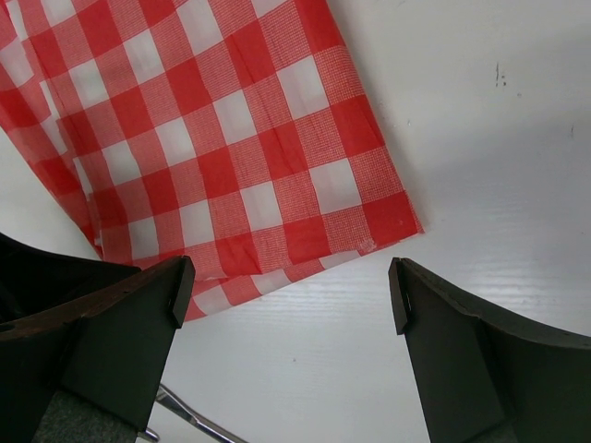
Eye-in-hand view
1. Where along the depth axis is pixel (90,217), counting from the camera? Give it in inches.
Approximately 12.3 inches.
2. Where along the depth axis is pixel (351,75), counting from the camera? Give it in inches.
Approximately 8.5 inches.
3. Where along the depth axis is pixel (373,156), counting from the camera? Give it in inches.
Approximately 8.8 inches.
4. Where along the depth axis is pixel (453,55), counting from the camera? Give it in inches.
Approximately 8.4 inches.
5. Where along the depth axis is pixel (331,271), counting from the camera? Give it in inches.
Approximately 10.9 inches.
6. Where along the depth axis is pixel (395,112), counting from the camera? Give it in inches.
Approximately 9.1 inches.
